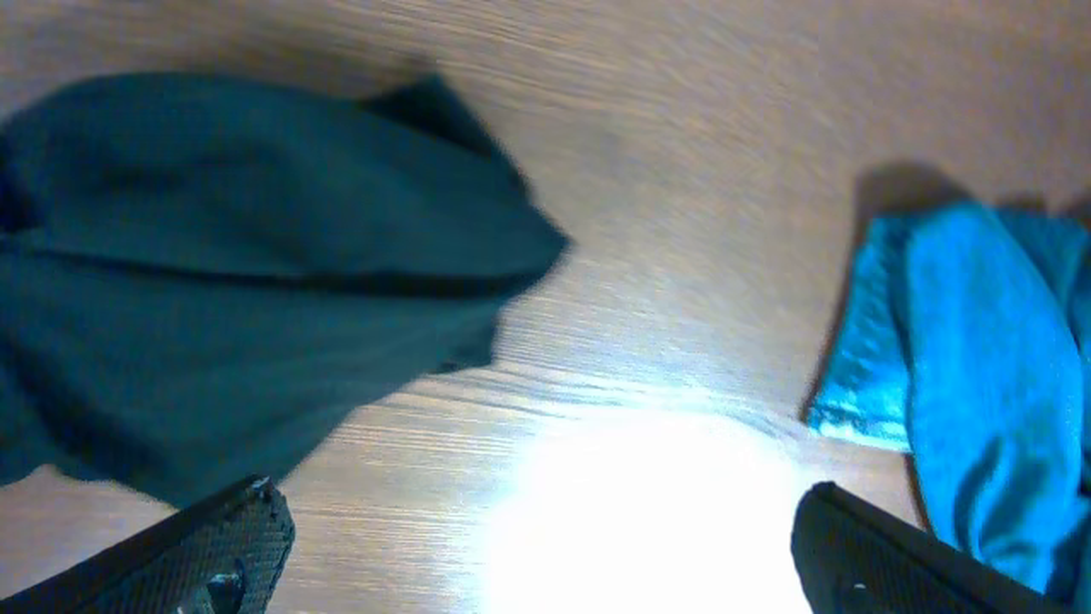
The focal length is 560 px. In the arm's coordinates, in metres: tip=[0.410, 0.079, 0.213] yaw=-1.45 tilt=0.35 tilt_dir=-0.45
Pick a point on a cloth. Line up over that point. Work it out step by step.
Cloth: pixel (275, 241)
Spot straight below the gripper: (471, 334)
Offset right in the image ≈ -0.079 m
Offset up in the image ≈ 0.043 m
Image right, in the arm's axes = (cos(yaw), sin(yaw)) = (cos(-1.45), sin(-1.45)) = (0.121, -0.993)
Image up, in the arm's axes = (-sin(yaw), cos(yaw)) = (0.993, 0.121)
Move = offset right × image right + offset up × image up = -0.079 × (0.121, -0.993) + 0.043 × (0.993, 0.121) = (0.033, 0.084) m
Goal = tip + move = (0.410, 0.079) + (0.033, 0.084) = (0.443, 0.163) m
Length of the move = √(0.033² + 0.084²) = 0.090 m
Already lined up (within 0.02 m)? 0.090 ≥ 0.02, so no
